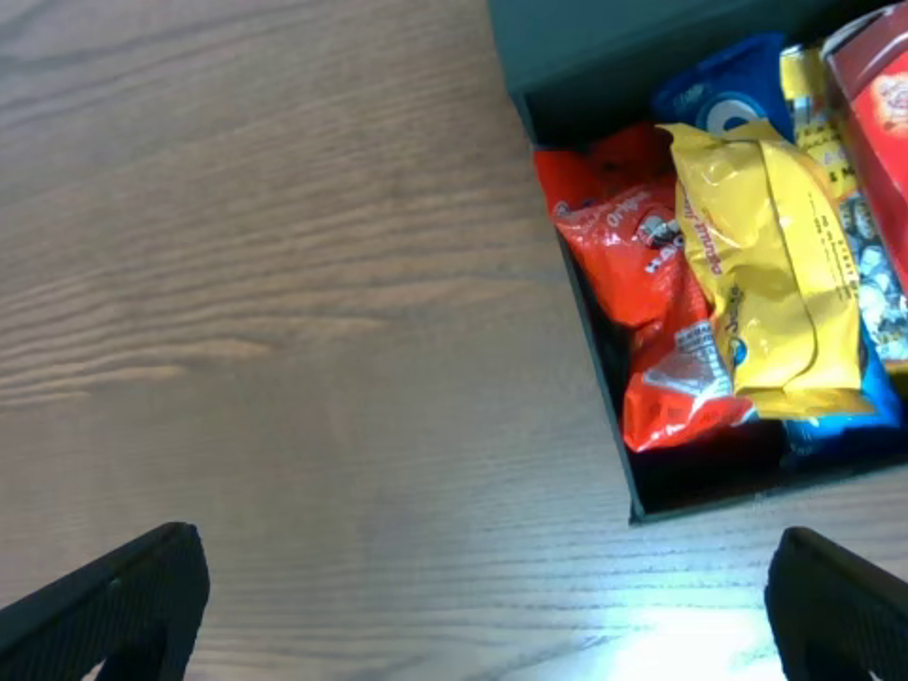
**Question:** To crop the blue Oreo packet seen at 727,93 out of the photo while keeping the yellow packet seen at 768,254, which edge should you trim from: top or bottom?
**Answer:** top

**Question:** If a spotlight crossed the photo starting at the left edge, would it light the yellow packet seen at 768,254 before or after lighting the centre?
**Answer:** after

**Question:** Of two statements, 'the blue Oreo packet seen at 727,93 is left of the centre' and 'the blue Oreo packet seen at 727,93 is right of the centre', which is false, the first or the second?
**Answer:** the first

